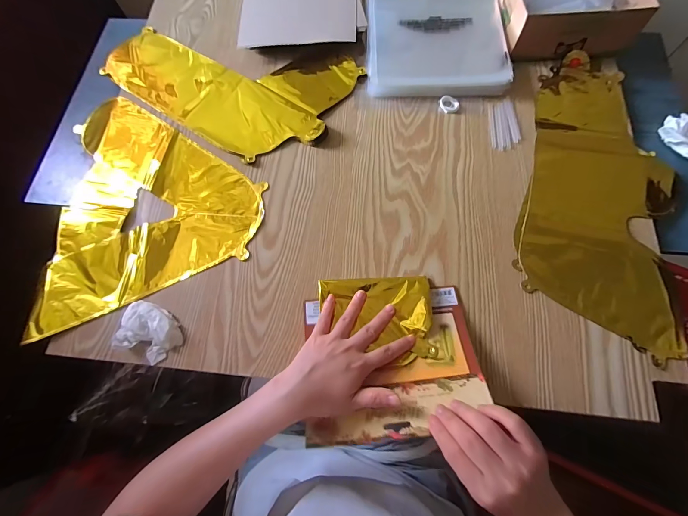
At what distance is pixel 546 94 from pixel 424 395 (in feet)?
1.608

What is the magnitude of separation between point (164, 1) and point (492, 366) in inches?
33.46

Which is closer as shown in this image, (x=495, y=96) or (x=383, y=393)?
(x=383, y=393)

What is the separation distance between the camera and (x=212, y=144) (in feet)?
1.627

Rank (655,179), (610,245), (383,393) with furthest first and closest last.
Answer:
(655,179) → (610,245) → (383,393)

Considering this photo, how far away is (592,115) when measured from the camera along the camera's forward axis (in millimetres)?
493

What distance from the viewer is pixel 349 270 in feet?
1.385

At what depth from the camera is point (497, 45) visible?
500mm

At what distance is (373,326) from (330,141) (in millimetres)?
288

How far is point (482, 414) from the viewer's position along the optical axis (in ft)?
0.967

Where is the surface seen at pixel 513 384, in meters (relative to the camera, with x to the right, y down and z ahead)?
(0.195, 0.146, 0.367)

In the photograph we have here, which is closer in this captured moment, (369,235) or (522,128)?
(369,235)

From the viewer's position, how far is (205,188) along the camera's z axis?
18.50 inches

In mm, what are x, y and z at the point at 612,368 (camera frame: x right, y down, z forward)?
(310, 128, 368)

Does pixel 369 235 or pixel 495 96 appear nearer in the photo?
pixel 369 235

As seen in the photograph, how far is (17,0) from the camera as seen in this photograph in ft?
2.461

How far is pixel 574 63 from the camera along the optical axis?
0.510 m

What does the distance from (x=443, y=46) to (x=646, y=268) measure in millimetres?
432

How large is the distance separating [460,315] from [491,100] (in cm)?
34.8

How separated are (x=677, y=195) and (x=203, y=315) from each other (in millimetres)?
668

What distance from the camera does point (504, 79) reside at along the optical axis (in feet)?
1.575

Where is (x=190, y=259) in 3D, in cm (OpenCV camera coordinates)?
(-21.3, 0.1, 44.3)

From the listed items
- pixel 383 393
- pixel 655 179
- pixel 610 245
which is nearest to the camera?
pixel 383 393
